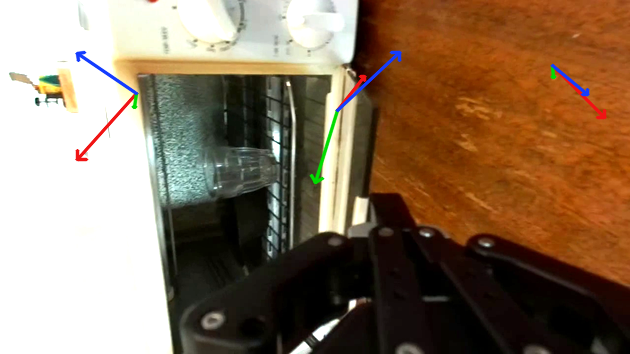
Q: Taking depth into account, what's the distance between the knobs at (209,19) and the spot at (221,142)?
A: 11.3 inches or so.
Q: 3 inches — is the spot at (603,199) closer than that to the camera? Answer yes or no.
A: no
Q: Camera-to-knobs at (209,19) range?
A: It's 8.9 inches away.
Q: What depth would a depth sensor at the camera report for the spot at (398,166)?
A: 11.7 inches from the camera.
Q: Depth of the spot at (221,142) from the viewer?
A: 19.7 inches, roughly.
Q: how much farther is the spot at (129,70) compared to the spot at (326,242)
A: Approximately 4.2 inches.
